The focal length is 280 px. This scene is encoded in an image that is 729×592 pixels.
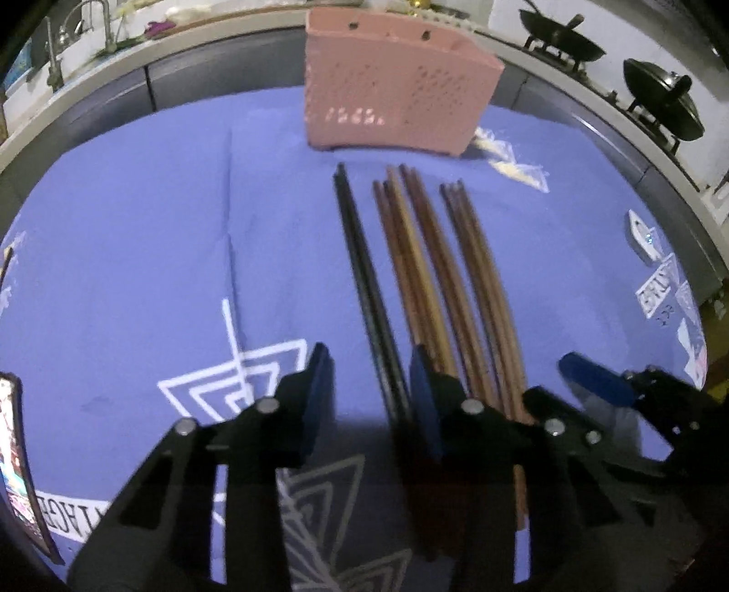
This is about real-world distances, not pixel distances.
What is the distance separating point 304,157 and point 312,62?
3.11 inches

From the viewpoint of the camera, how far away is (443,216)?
192 mm

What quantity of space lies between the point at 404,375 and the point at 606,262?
0.810 ft

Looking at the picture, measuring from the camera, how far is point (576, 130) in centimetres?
43.4

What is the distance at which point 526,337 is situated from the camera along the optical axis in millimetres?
153

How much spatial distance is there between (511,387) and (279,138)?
259 mm

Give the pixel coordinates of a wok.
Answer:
(565,46)

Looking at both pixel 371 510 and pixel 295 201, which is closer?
pixel 371 510

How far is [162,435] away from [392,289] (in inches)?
5.75

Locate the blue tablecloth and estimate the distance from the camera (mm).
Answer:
[137,255], 137 mm

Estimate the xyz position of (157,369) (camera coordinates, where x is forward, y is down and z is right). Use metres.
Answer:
(0.108, 0.042, -0.108)

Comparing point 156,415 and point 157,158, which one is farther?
point 157,158

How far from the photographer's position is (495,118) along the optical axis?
1.124ft

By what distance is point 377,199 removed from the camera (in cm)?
18.7

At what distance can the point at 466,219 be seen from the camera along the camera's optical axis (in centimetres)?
19.1

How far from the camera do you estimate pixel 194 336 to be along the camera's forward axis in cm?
12.1

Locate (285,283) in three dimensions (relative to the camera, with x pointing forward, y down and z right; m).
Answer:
(0.145, -0.003, -0.045)

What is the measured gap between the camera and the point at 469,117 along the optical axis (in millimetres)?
203

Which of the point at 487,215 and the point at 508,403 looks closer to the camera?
the point at 508,403

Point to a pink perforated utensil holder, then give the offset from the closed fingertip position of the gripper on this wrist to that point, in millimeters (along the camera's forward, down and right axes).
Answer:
[397, 109], offset (61, -177, 22)
